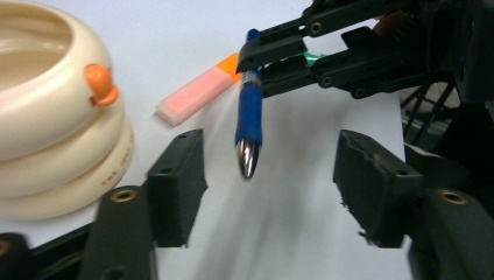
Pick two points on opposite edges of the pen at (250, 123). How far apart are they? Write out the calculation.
Physical span ≈ 1.0 cm
Opposite edges: (238, 123), (261, 124)
Apparent span = √((261 − 238)² + (124 − 123)²) = 23 px
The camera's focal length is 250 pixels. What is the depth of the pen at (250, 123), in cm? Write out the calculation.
Distance from the camera = focal length × physical span / apparent span = 250 × 1.0 / 23 = 10.9 cm
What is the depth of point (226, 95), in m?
0.26
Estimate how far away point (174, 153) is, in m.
0.08
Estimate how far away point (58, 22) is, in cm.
14.7
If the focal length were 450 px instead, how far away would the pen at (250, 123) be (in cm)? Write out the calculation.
Distance from the camera = focal length × physical span / apparent span = 450 × 1.0 / 23 = 19.6 cm
